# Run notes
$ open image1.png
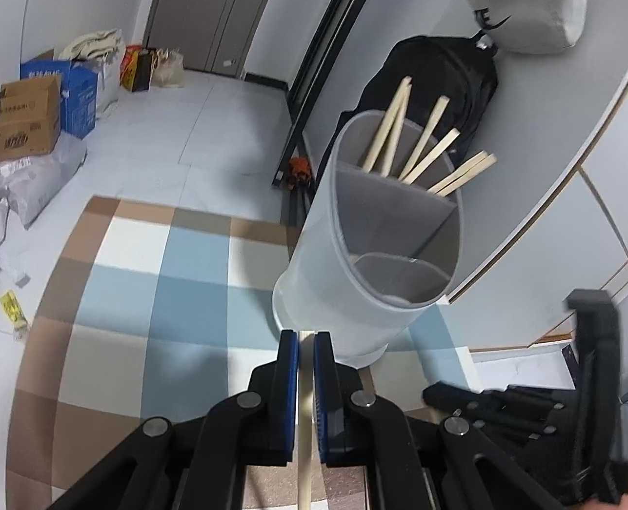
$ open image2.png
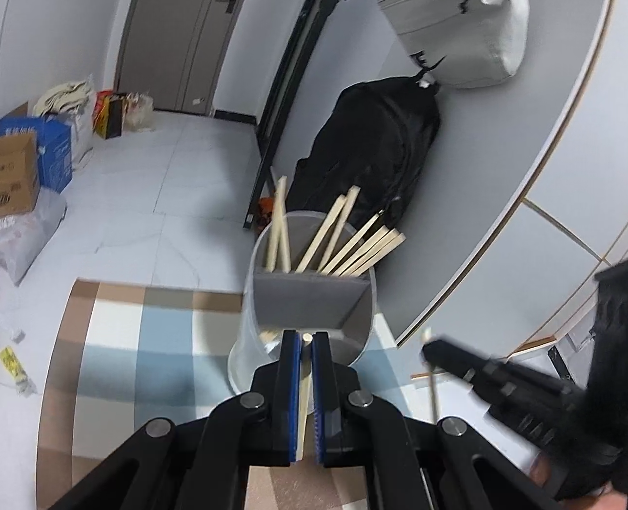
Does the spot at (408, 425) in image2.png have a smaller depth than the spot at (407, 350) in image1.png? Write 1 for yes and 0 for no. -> 1
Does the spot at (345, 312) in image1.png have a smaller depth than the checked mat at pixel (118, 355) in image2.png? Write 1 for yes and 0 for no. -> 1
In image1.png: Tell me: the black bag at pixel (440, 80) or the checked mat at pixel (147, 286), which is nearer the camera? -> the checked mat
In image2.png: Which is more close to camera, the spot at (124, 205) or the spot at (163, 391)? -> the spot at (163, 391)
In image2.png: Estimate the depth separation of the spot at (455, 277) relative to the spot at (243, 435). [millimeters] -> roughly 376 mm
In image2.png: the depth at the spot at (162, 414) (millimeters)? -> roughly 231 mm
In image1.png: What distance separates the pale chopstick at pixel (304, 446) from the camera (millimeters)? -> roughly 103 mm
